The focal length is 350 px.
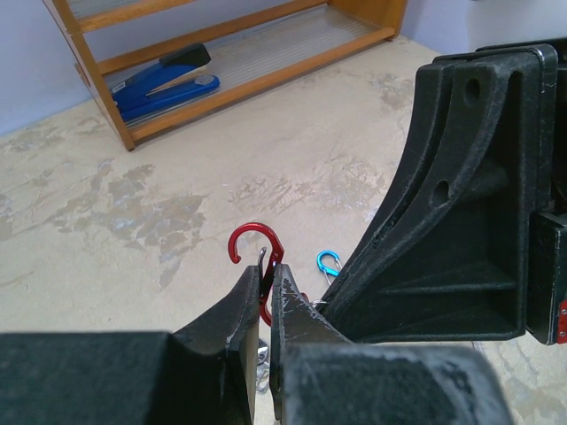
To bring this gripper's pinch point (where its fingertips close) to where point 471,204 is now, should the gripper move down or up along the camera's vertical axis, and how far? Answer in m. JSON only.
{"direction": "up", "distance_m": 0.029}

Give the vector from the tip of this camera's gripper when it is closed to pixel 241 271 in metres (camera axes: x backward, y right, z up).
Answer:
(-0.198, -0.038, -0.031)

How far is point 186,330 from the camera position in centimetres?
7.9

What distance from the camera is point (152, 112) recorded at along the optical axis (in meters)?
0.477

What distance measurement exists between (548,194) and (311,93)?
0.450 metres

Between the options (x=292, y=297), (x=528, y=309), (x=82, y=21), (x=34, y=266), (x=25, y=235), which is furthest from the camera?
(x=25, y=235)

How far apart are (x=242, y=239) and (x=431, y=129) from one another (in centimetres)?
26.9

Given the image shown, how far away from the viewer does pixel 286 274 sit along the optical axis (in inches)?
5.18

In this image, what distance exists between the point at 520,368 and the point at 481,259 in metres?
0.235

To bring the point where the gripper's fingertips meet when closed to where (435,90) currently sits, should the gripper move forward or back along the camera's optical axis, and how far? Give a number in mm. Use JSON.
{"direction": "back", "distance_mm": 25}

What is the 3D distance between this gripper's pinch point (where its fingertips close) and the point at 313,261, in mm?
208

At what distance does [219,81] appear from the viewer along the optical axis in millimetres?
504

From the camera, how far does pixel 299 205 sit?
394 millimetres

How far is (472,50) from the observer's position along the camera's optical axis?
1.873 ft

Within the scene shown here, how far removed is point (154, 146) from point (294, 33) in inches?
13.67

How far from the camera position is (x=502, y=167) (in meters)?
0.109

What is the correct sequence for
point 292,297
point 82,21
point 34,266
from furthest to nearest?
point 34,266, point 82,21, point 292,297

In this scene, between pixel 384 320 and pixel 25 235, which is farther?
pixel 25 235

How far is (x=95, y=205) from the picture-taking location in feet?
1.287

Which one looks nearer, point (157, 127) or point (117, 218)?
point (117, 218)

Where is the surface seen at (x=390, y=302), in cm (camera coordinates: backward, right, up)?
(-13.6, 4.1, -3.4)

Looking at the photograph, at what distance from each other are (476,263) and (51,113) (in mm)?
597

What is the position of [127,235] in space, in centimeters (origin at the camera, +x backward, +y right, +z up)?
(-37.0, -17.3, -2.1)

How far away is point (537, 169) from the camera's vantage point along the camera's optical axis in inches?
4.07

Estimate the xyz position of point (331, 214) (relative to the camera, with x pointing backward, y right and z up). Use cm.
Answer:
(-38.7, 4.9, 0.1)

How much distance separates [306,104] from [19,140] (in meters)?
0.393

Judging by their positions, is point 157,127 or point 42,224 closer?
point 42,224
